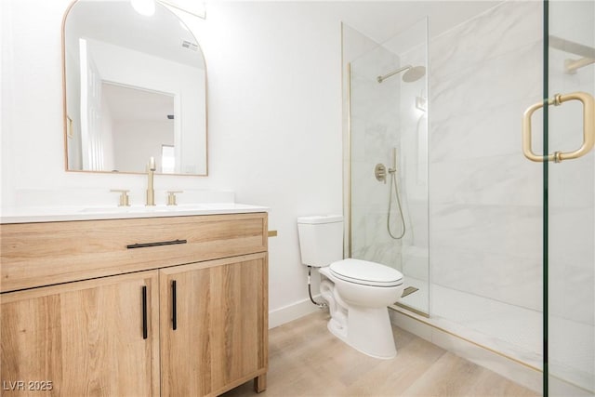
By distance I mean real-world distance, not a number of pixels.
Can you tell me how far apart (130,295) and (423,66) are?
6.90 ft

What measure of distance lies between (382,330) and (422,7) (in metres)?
2.29

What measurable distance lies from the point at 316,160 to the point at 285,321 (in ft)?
3.96

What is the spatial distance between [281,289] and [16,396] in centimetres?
130

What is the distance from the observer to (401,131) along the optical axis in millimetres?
1990

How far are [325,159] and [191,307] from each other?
1445 mm

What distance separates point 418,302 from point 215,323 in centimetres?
138

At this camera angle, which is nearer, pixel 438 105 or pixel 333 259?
pixel 333 259

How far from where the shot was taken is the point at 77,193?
1.17 metres

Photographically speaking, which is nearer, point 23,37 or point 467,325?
point 23,37

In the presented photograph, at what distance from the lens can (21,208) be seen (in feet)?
3.42

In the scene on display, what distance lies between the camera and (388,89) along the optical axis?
2047 millimetres

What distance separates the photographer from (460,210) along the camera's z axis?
210 centimetres

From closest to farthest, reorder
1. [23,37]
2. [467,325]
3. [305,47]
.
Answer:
[23,37] → [467,325] → [305,47]

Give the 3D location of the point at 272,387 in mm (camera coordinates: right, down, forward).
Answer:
(-120, 919, 1256)

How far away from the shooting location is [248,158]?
167 cm

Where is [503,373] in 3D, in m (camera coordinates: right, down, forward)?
(1.03, 0.88, 1.29)

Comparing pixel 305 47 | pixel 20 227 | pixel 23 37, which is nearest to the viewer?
pixel 20 227

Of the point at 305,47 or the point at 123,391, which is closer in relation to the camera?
the point at 123,391

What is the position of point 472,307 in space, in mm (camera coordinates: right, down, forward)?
(1248, 775, 1837)

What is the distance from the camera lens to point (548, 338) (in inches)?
31.2

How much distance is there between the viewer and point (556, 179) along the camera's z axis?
818 millimetres

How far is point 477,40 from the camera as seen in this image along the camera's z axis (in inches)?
79.1
